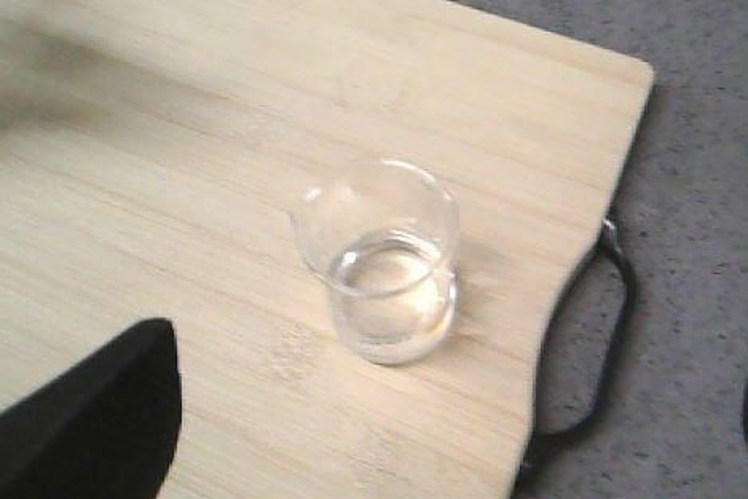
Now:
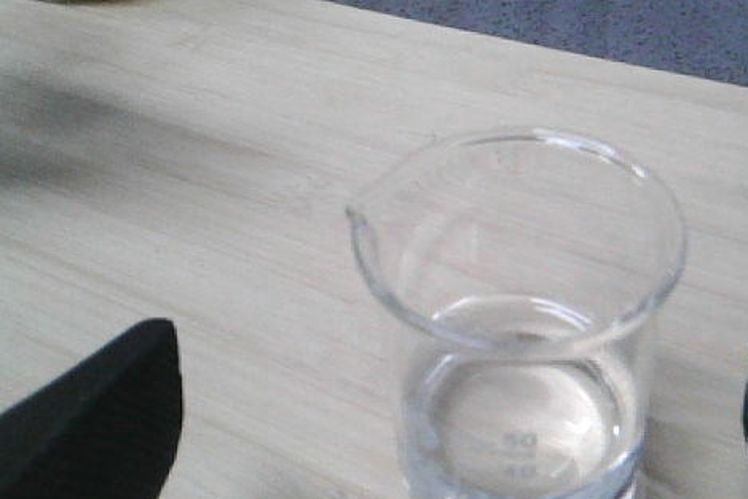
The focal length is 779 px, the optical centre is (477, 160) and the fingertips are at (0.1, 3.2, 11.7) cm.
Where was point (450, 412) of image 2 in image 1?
[354, 285]
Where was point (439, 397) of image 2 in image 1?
[348, 279]
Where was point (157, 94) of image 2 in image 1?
[130, 39]
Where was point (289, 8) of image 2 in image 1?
out of view
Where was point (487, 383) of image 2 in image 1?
[374, 268]
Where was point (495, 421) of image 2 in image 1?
[377, 290]
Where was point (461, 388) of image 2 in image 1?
[360, 272]
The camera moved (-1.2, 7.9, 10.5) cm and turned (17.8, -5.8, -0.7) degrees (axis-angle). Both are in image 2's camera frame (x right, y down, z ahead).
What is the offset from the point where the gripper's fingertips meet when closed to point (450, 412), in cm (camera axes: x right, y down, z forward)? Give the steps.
Match in image 1: (354, 285)
Lens distortion: small
Corrected for the turn = (354, 285) rotated by (-17.8, 5.8, 0.7) degrees = (423, 551)
Disparity in y = 551 - 412 = 139 px
Pixels from centre = 551 - 160 = 391 px
Depth = (focal length · move down - pixels from centre · move ahead) / disparity = (779 · 7.9 - 391 · 10.5) / 139 = (6154.1 - 4105.5) / 139 = 2048.6 / 139 = 14.7 cm
Right of the camera = (x - centre x) · depth / focal length = (450 - 477) · 14.7 / 779 = -0.5 cm
Down from the camera = (y - centre y) · depth / focal length = (412 - 160) · 14.7 / 779 = 4.8 cm
From the fingertips = (right, down, depth) - fingertips = (-0.5, 4.8, 14.7) - (0.1, 3.2, 11.7) = (-0.6, 1.6, 3.0) cm
Would closing now pinch that exact spot? no
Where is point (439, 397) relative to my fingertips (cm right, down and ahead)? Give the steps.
Match in image 1: (348, 279)
Lens distortion: small
Corrected for the turn = (348, 279) rotated by (-17.8, 5.8, 0.7) degrees = (416, 544)
Disparity in y = 544 - 397 = 147 px
Pixels from centre = 544 - 160 = 384 px
Depth = (focal length · move down - pixels from centre · move ahead) / disparity = (779 · 7.9 - 384 · 10.5) / 147 = (6154.1 - 4032) / 147 = 2122.1 / 147 = 14.4 cm
Right of the camera = (x - centre x) · depth / focal length = (439 - 477) · 14.4 / 779 = -0.7 cm
Down from the camera = (y - centre y) · depth / focal length = (397 - 160) · 14.4 / 779 = 4.4 cm
From the fingertips = (right, down, depth) - fingertips = (-0.7, 4.4, 14.4) - (0.1, 3.2, 11.7) = (-0.8, 1.2, 2.7) cm
Would closing now pinch that exact spot? no
